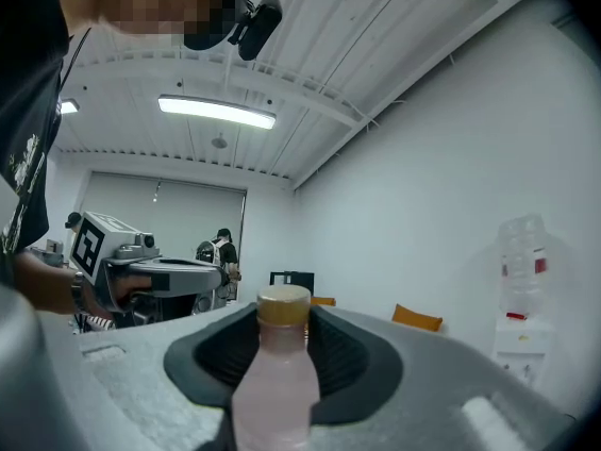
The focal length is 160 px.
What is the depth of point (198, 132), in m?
2.17
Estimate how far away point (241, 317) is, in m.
0.09
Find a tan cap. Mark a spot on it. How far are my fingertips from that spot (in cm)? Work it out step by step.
Where the fingertips would meet: pixel (268, 301), depth ≈ 10.7 cm
Tan cap: pixel (282, 304), depth ≈ 9.1 cm
Ahead = object depth − fingertip depth = 9.1 − 10.7 = -1.6 cm
Right of the fingertips ≈ 0.9 cm
Down from the fingertips ≈ -0.6 cm
Distance = √(ahead² + right² + down²) = √((-1.6)² + 0.9² + (-0.6)²) = 1.9 cm
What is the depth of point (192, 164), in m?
2.94
